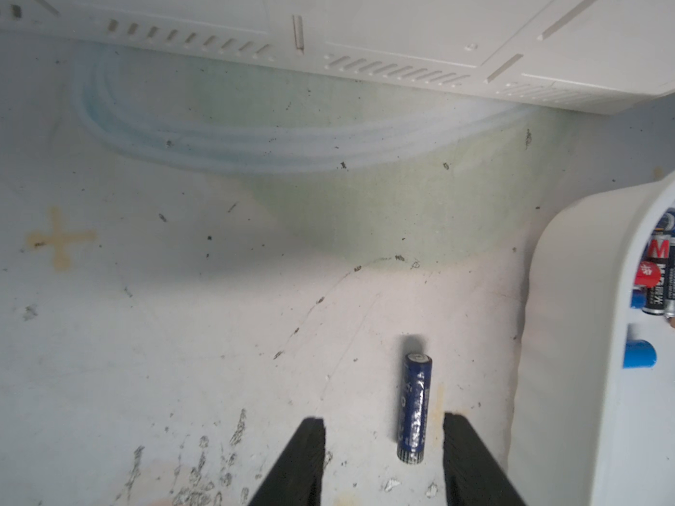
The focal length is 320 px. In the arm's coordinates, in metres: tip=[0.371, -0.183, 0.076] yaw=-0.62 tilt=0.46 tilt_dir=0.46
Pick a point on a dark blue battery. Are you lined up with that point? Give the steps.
Dark blue battery: at (417, 362)
Spot straight below the gripper: (355, 336)
Error right in the picture ≈ 0.028 m
Error up in the picture ≈ -0.010 m
Picture right, in the arm's axes = (cos(yaw), sin(yaw)) = (cos(-0.62), sin(-0.62)) = (0.814, -0.581)
Picture up, in the arm's axes = (-sin(yaw), cos(yaw)) = (0.581, 0.814)
Move = error right × picture right + error up × picture up = 0.028 × (0.814, -0.581) + (-0.010) × (0.581, 0.814) = (0.017, -0.024) m
Goal = tip + move = (0.371, -0.183) + (0.017, -0.024) = (0.388, -0.207) m
Distance to move = √(0.017² + (-0.024)²) = 0.029 m
Lined up (within 0.02 m)? 0.029 ≥ 0.02, so no
